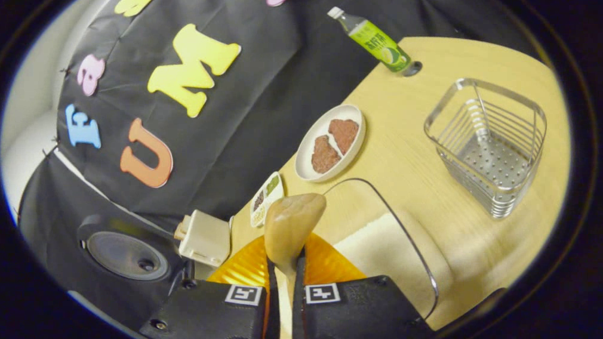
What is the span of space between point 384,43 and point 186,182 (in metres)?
0.936

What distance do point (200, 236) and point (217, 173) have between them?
1.119ft

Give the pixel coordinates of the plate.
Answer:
(334, 141)

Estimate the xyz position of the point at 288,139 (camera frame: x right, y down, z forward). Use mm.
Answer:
(-49, -130, 735)

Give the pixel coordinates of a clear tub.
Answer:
(407, 260)

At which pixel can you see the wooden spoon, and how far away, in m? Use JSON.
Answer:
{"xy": [289, 227], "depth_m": 0.100}

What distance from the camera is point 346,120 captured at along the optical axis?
43.4 centimetres

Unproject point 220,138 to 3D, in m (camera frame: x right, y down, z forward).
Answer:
(-0.320, -0.135, 0.694)

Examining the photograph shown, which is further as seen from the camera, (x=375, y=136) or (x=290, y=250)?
(x=375, y=136)

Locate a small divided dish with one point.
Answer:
(265, 198)

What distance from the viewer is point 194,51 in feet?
1.648

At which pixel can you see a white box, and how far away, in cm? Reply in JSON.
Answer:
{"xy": [201, 239], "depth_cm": 51.3}

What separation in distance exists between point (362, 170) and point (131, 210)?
4.113 ft

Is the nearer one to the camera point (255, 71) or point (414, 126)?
point (414, 126)

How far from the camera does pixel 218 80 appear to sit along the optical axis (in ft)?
1.913

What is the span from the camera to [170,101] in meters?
0.591

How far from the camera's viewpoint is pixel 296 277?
86 mm

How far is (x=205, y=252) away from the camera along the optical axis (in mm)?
510

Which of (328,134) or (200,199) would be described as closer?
(328,134)

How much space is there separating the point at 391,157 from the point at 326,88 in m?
0.459

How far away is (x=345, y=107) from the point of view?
0.439 m

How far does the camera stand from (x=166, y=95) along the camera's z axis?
1.890 ft

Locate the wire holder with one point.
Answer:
(488, 147)
